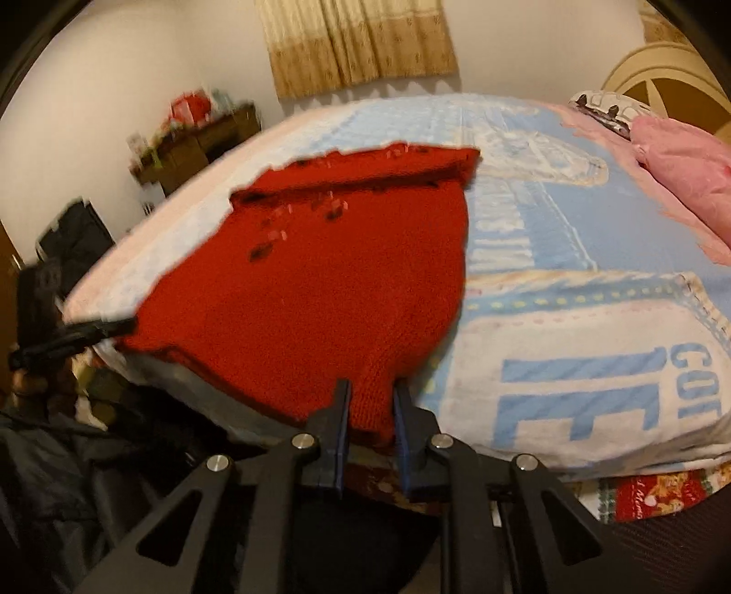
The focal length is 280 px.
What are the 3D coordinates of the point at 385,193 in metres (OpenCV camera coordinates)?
(0.020, -0.149, 0.322)

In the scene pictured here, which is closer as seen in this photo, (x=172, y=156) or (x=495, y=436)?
(x=495, y=436)

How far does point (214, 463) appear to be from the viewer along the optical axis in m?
0.062

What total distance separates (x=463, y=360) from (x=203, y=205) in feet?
2.104

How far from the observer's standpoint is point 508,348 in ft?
0.457

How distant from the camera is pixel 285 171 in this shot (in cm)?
46.7

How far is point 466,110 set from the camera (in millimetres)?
688

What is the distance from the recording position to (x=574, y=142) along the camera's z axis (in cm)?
43.6

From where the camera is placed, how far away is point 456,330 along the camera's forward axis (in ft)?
0.514

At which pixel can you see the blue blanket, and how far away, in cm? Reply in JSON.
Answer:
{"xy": [570, 283], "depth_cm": 15.6}

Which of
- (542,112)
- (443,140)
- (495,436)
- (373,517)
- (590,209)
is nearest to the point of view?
(495,436)

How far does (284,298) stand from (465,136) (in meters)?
0.541

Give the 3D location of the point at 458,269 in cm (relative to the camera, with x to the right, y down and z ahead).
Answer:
(6.1, -3.1, 18.4)

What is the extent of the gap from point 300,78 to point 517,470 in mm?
2682

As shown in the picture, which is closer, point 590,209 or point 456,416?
point 456,416

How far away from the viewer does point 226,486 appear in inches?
2.19

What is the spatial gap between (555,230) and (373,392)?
219 millimetres

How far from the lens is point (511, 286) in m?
0.168
